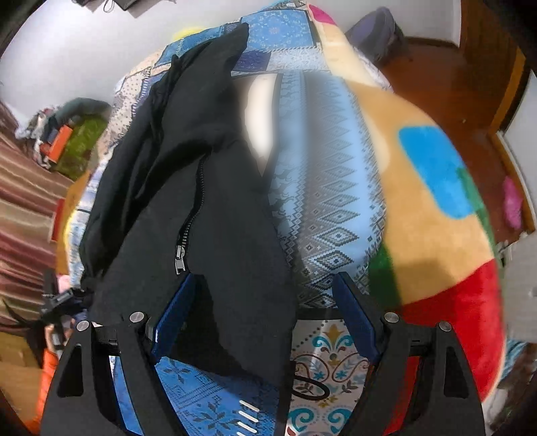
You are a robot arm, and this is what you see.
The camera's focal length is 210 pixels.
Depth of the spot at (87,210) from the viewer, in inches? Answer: 17.6
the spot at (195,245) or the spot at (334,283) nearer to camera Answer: spot at (334,283)
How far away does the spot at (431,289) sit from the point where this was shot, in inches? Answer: 3.8
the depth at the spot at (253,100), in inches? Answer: 7.5
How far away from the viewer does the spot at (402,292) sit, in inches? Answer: 4.1
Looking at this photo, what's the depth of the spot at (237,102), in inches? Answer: 7.7
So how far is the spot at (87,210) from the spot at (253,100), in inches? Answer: 22.6
